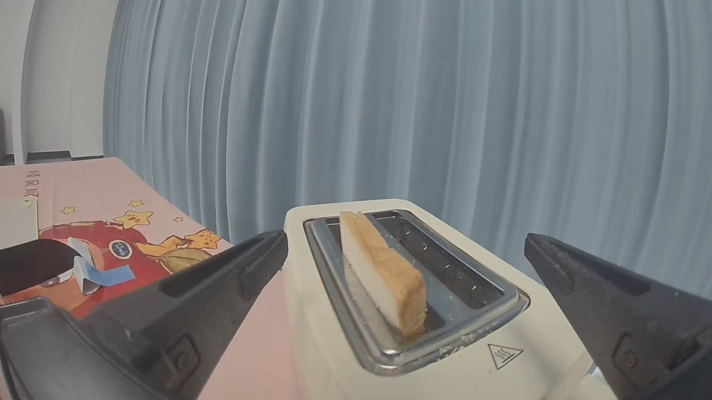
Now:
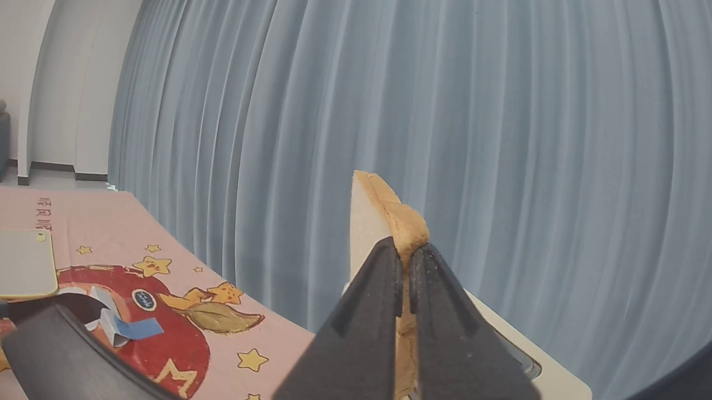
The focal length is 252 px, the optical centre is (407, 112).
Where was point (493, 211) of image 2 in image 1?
[479, 159]
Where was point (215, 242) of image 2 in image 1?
[208, 205]
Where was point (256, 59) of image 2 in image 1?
[239, 20]
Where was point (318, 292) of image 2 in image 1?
hidden
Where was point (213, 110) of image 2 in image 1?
[199, 77]
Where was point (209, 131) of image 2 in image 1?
[196, 98]
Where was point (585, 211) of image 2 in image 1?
[574, 161]
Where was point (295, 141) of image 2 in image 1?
[280, 98]
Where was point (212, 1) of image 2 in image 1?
out of view
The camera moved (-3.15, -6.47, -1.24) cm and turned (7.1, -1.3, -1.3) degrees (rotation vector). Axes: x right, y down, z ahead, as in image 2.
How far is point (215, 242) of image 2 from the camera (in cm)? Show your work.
Match in image 1: (208, 205)
Lens distortion: too large to triangulate
Estimated depth ≈ 101.8 cm
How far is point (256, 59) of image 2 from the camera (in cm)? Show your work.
Match in image 1: (239, 20)
Lens distortion: too large to triangulate
Estimated depth ≈ 106.4 cm
